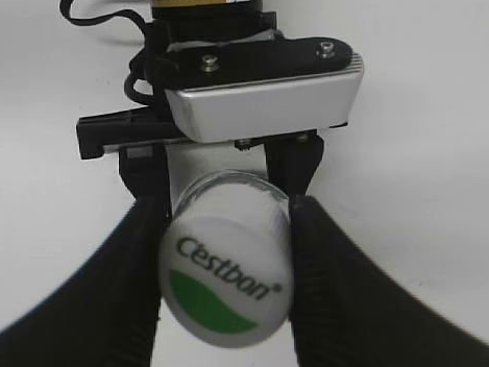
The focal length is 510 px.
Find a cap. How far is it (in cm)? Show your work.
Location: (226, 275)
Endpoints: (158, 263), (289, 256)
Size in pixels = sqrt((289 - 158)^2 + (263 - 256)^2) = 131 px
Actual size: about 2.7 cm
Depth = focal length * actual size / size in pixels = 510 * 2.7 / 131 = 10.5 cm
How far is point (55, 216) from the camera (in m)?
0.316
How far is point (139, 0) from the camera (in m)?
0.329
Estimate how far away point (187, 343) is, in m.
0.314
